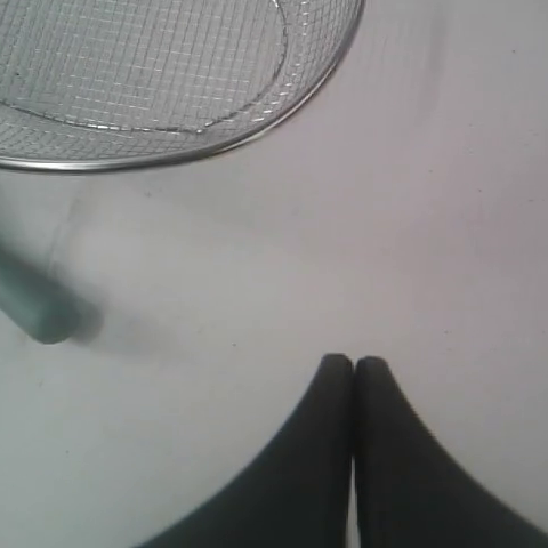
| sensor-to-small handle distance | 28.9 centimetres |
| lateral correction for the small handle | left |
